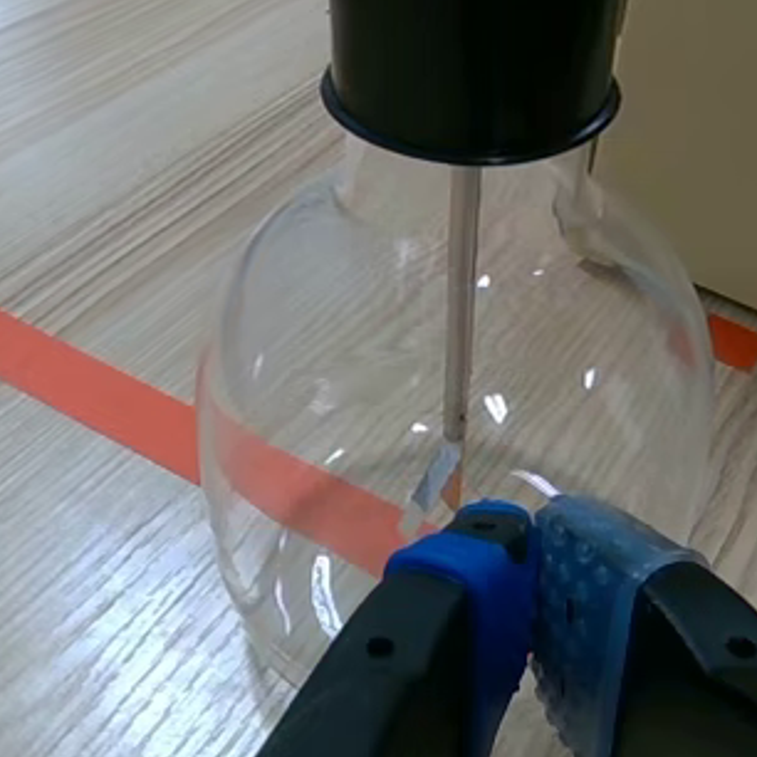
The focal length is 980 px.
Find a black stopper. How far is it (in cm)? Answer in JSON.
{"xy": [478, 1], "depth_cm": 10.6}
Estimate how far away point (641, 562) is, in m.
0.11
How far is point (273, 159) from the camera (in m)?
0.32
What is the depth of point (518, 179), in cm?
12.5
